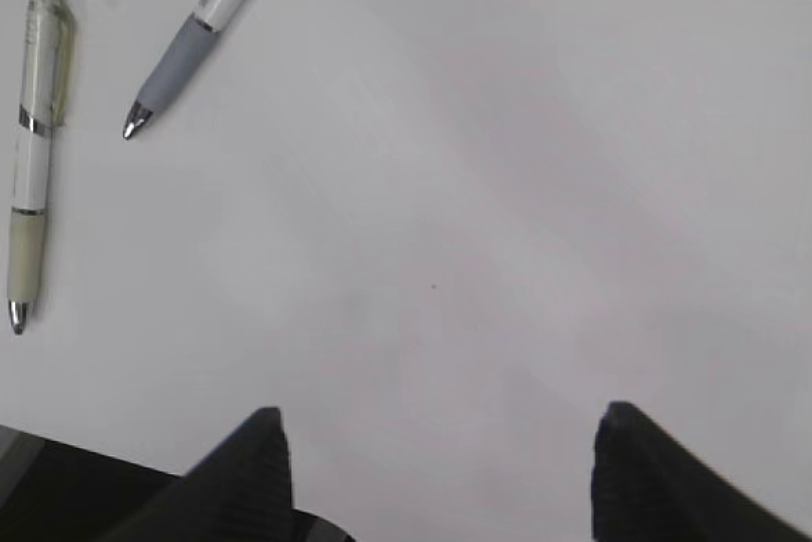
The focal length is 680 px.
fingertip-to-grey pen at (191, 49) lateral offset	3.5 inches left
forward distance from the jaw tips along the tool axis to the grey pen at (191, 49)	6.7 inches
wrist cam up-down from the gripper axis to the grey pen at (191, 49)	1.9 inches up
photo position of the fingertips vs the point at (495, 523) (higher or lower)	higher
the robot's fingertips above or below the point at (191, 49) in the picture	below
